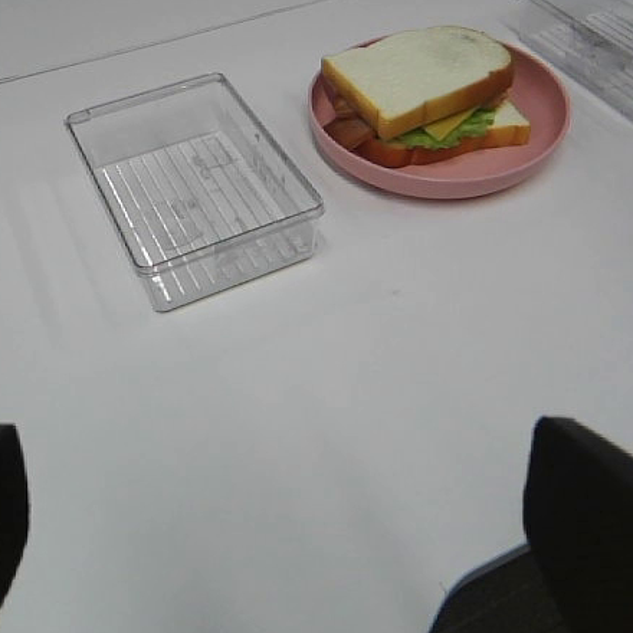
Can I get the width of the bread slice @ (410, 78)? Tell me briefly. Approximately 14 cm.
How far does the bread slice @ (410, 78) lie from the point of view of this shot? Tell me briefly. That's 55 cm.
